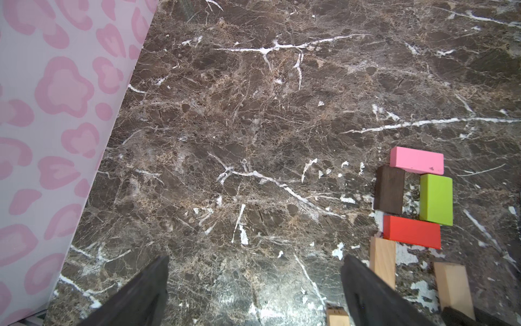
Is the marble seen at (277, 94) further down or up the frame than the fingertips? up
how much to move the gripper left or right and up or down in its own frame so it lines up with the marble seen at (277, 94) right: 4.0 cm, up: 4.3 cm
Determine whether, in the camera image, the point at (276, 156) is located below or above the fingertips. above
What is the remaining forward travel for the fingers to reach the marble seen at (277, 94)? 27.4 cm
